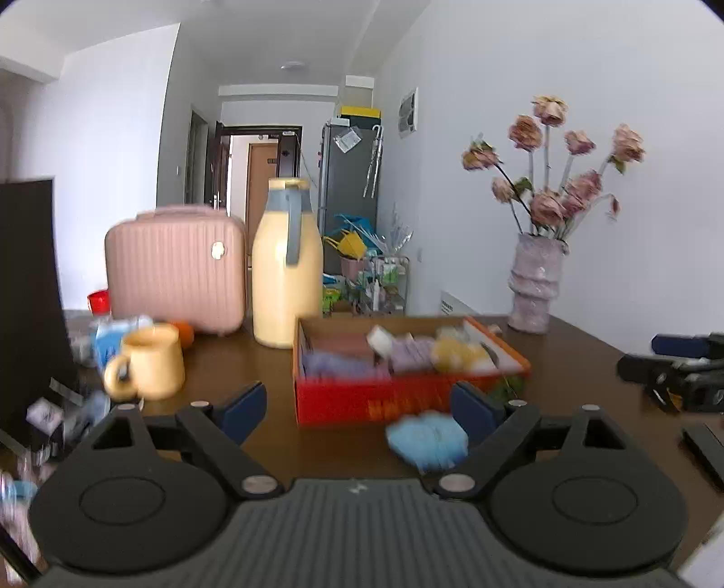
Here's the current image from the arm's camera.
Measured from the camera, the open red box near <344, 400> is 40 cm away.
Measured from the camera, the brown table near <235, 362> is 56 cm away.
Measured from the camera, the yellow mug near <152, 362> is 41 cm away.
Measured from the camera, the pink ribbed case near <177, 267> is 58 cm away.
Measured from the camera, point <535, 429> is 8 cm away.
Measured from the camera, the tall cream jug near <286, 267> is 59 cm away.
